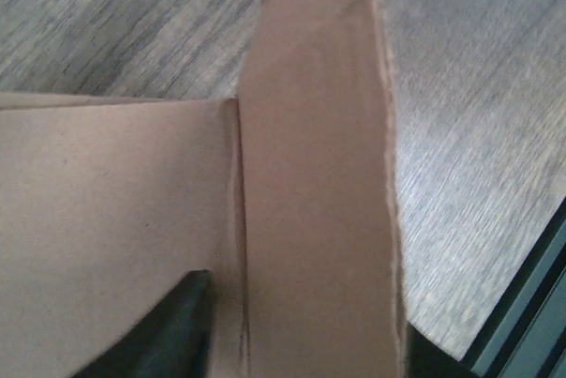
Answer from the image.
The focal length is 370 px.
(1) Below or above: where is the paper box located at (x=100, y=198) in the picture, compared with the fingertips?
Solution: above
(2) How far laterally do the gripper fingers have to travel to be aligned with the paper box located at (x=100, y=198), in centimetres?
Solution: left by 5.1 centimetres
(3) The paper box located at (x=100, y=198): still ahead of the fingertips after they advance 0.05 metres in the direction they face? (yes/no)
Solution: no
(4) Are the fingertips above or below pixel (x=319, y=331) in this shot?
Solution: above
